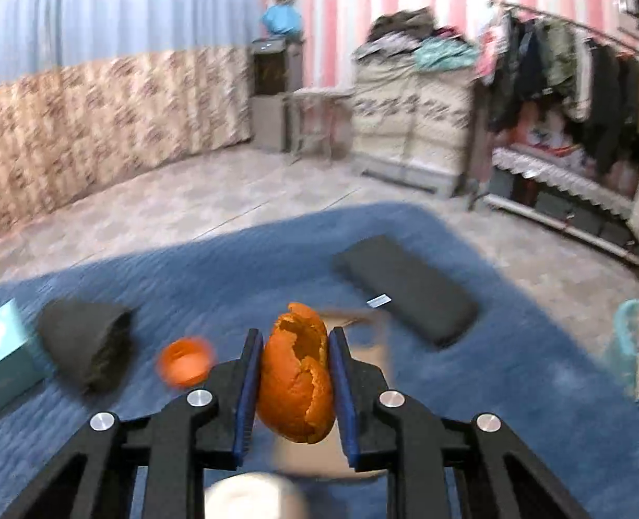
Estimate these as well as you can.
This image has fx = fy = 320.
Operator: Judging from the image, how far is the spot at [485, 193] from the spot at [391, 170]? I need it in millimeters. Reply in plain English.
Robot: The spot at [391, 170] lies at a distance from the spot at [485, 193] of about 651 millimeters.
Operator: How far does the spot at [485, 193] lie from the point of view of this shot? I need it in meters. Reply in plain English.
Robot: Relative to the camera, the spot at [485, 193] sits at a depth of 1.890 meters.
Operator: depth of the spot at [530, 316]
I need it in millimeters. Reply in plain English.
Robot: Seen from the camera, the spot at [530, 316] lies at a depth of 289 millimeters.
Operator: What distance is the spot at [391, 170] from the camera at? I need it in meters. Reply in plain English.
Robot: In this image, the depth of the spot at [391, 170] is roughly 2.038 meters.
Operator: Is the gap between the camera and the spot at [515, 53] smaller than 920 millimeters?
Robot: No
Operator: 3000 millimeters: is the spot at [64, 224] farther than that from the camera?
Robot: No
